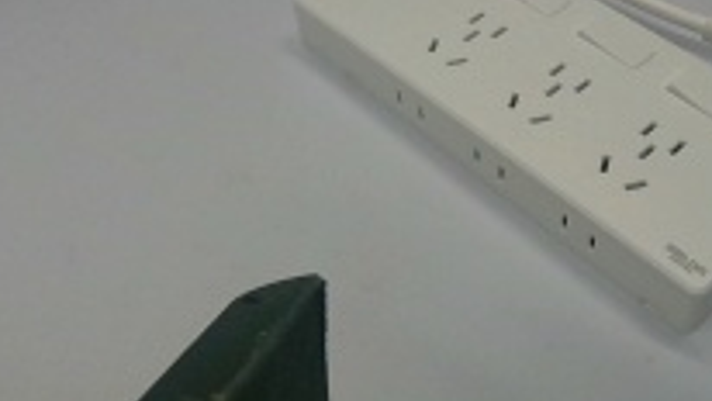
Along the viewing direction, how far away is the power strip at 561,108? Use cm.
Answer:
27cm
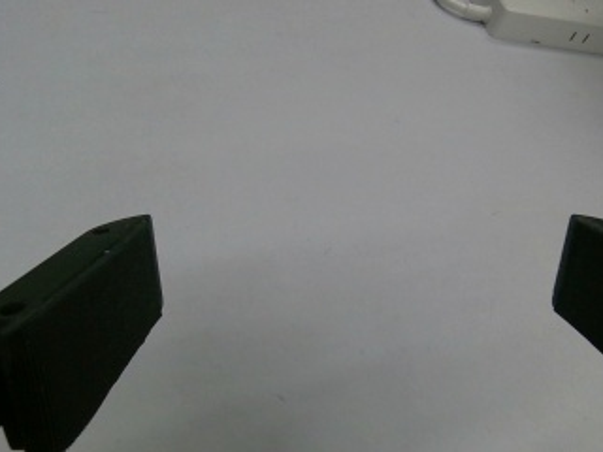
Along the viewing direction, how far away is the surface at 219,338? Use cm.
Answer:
15cm
